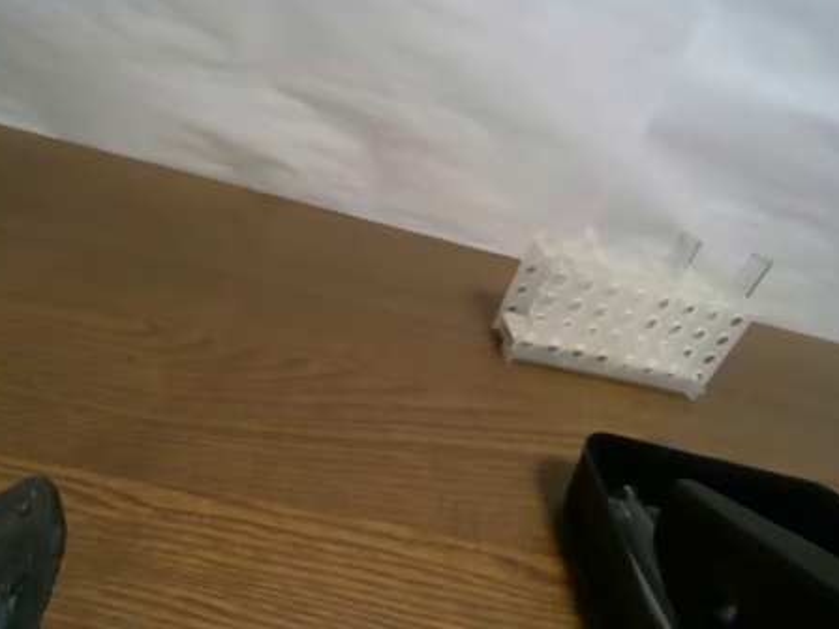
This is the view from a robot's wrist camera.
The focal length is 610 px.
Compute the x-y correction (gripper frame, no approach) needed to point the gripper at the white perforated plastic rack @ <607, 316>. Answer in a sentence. To center the white perforated plastic rack @ <607, 316> on the tool axis, the gripper moves 17.3cm to the right and 15.2cm down.
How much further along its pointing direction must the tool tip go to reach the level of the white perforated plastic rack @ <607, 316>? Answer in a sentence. The forward offset of the white perforated plastic rack @ <607, 316> from the gripper's fingertips along the gripper's pointing direction is 35.3cm.
